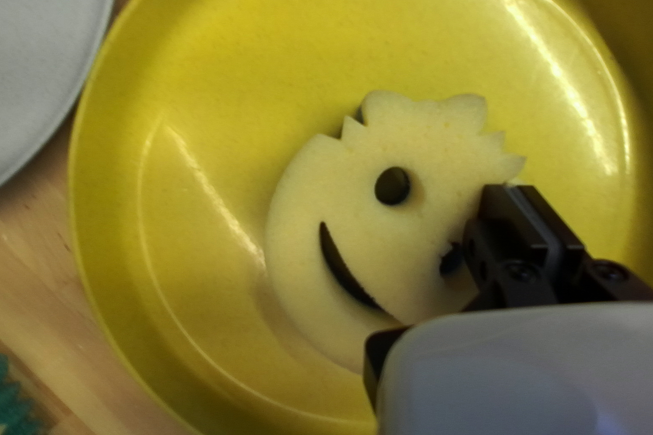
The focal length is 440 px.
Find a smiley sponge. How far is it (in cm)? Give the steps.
Location: (356, 179)
Edges: (281, 306), (502, 132)
Span in the image = √((502 − 281)² + (306 − 132)²) = 281 px
Physical span ≈ 9.9 cm
Depth = focal length × physical span ÷ span in the image = 440 × 9.9 ÷ 281 = 15.5 cm
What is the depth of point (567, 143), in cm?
18.7
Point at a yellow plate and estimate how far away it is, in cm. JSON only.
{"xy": [199, 97], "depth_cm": 18.3}
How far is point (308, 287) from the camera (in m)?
0.160
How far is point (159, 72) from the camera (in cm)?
17.9
